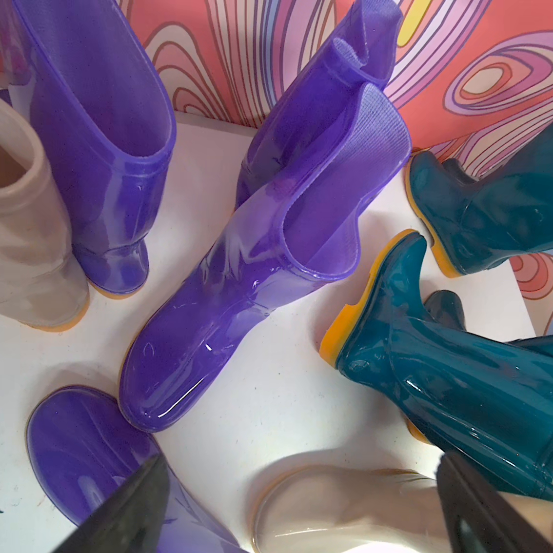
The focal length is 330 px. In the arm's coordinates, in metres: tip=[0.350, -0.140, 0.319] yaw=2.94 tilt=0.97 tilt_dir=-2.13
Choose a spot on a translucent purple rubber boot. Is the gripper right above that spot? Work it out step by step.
Translucent purple rubber boot: pixel (88, 449)
Going straight down, the gripper lands at: (169, 451)
Offset right in the image ≈ -0.071 m
Offset up in the image ≈ 0.003 m
Image right, in the arm's axes = (cos(yaw), sin(yaw)) = (cos(2.94), sin(2.94)) = (-0.980, 0.200)
Image up, in the arm's axes = (-sin(yaw), cos(yaw)) = (-0.200, -0.980)
Move = offset right · image right + offset up · image up = -0.071 · (-0.980, 0.200) + 0.003 · (-0.200, -0.980) = (0.069, -0.017) m
Target = tip + move = (0.350, -0.140) + (0.069, -0.017) = (0.419, -0.157) m
Length of the move = √(0.069² + (-0.017)²) = 0.071 m
Lined up (within 0.02 m)? 0.071 ≥ 0.02, so no
